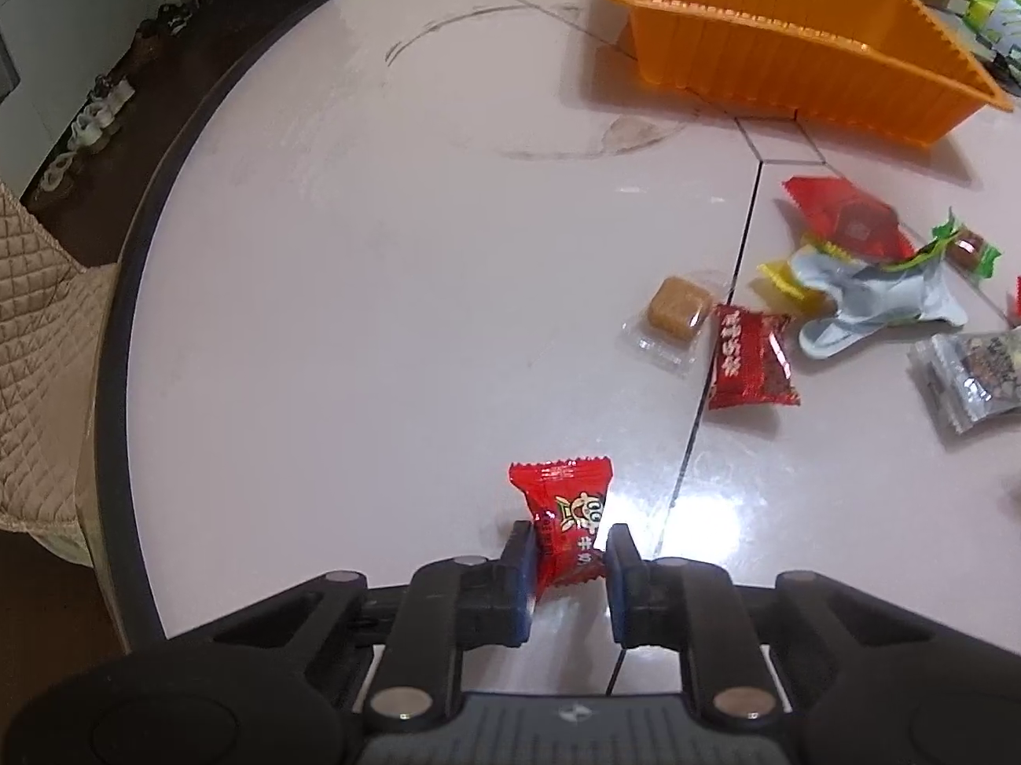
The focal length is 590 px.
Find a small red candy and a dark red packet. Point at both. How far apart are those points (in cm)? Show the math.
Small red candy: at (752, 368), depth ≈ 21.5 cm
Dark red packet: at (564, 492), depth ≈ 16.1 cm
Offset across the image ≈ 7.9 cm
Depth offset = 21.5 − 16.1 = 5.4 cm
Total distance = √(offset across the image² + depth offset²) = √(7.9² + 5.4²) = 9.6 cm
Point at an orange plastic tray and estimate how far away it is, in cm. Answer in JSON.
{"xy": [730, 17], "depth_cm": 26.5}
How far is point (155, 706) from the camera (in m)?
0.049
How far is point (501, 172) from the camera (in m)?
0.282
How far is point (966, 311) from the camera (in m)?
0.262
